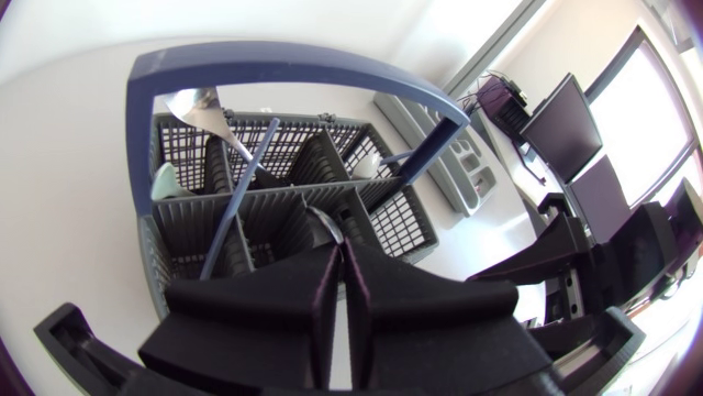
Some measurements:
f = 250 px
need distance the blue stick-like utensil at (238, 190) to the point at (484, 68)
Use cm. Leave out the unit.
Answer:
94.7
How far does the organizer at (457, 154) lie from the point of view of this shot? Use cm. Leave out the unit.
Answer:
52.1
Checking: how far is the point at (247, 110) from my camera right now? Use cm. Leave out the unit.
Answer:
35.5
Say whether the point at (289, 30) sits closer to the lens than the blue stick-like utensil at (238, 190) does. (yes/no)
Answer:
No.
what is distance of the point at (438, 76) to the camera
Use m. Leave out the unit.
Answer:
1.185
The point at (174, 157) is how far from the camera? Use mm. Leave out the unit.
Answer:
173
